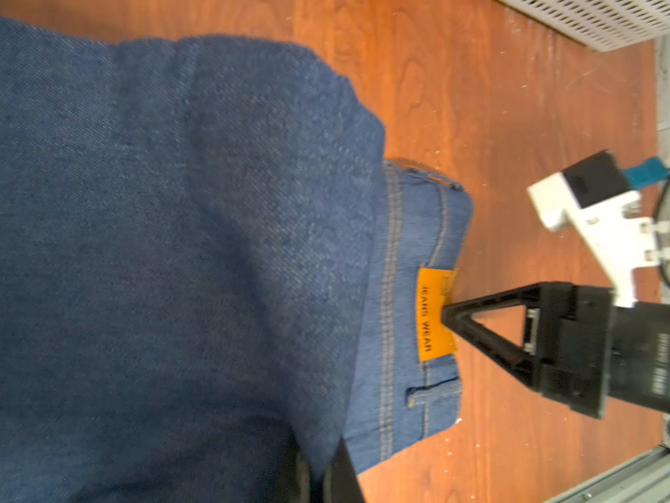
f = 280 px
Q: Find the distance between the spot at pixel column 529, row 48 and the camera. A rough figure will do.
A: 0.34m
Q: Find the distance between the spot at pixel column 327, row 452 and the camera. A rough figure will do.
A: 0.07m
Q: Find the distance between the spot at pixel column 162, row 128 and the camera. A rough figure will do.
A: 0.11m
